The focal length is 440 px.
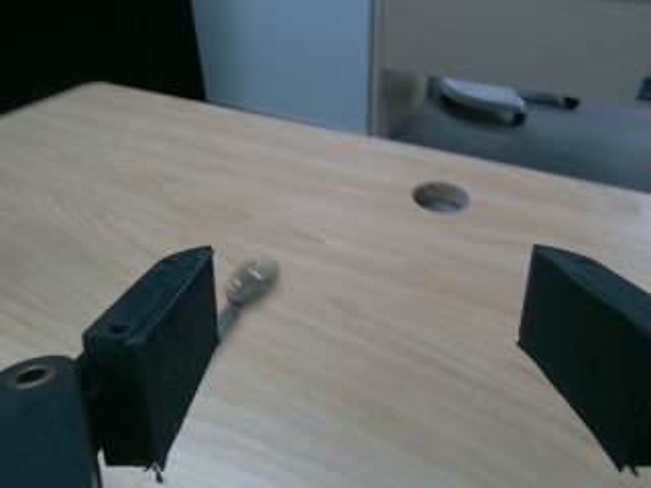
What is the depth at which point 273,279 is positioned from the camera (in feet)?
1.03

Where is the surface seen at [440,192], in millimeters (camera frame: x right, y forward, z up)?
(104, 397, 47)

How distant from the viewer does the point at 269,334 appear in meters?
0.28

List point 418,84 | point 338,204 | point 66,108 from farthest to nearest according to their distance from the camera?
point 418,84 → point 66,108 → point 338,204

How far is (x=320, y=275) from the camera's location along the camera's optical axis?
31.6 centimetres

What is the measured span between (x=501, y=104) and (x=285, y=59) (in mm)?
897

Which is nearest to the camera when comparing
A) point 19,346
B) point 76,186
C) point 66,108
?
point 19,346

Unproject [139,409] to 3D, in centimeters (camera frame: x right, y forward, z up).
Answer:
(-2.8, 6.6, -2.5)

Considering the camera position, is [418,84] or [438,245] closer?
[438,245]

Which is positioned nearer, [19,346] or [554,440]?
[554,440]

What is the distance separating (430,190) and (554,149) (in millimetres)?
1513

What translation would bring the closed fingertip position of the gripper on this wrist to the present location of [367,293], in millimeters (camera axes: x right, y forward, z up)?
(18, 188, -27)

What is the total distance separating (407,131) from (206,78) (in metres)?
0.87

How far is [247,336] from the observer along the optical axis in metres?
0.28

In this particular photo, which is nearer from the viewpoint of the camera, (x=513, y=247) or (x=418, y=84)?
(x=513, y=247)

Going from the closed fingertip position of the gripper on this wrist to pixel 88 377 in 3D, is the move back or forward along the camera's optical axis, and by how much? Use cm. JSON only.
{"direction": "back", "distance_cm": 4.8}

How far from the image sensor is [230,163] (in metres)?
0.45

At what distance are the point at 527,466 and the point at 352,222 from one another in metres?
0.21

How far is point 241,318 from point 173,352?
0.710 ft

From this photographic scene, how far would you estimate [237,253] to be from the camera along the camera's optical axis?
338mm

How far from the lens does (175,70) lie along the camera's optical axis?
1572mm

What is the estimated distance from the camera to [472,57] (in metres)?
1.34

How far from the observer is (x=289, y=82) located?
1.68 meters

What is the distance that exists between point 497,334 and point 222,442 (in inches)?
6.65

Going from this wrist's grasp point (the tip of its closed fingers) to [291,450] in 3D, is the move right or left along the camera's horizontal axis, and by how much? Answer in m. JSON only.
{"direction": "left", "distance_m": 0.027}

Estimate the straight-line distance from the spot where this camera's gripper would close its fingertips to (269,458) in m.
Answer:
0.15

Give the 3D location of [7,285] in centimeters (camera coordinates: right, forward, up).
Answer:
(-22.8, 31.9, -3.0)
